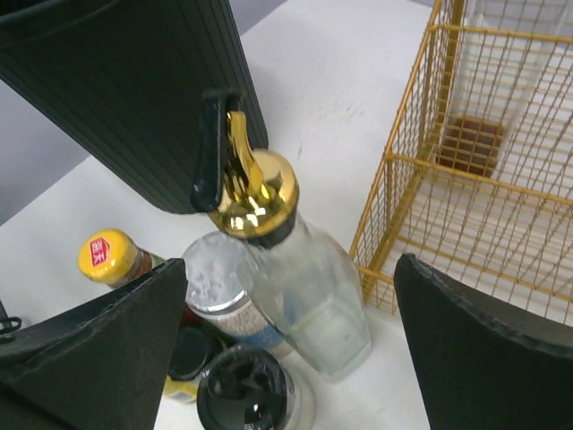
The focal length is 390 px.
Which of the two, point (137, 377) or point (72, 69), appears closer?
point (137, 377)

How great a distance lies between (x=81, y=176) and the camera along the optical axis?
55.9cm

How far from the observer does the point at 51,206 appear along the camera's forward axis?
541mm

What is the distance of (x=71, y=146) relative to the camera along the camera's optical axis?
60.0cm

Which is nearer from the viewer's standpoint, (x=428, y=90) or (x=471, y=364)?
(x=471, y=364)

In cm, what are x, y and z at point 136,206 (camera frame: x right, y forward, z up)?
(-19.4, 50.4, 1.1)

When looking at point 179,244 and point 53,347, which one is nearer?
point 53,347

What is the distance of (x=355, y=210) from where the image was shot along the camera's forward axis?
0.424 metres

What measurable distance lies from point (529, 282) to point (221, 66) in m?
0.335

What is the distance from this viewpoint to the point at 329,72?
0.552 meters

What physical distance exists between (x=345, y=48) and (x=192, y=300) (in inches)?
18.25

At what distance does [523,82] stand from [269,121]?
12.77 inches

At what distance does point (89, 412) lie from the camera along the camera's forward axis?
0.078m

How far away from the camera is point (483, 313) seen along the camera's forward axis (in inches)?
3.40

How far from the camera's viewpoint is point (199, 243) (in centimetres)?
26.7

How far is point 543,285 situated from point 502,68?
0.196 meters

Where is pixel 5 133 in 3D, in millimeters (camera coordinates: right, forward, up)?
(-386, 535, 113)

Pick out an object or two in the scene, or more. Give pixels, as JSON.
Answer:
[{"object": "glass bottle", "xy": [307, 287]}]
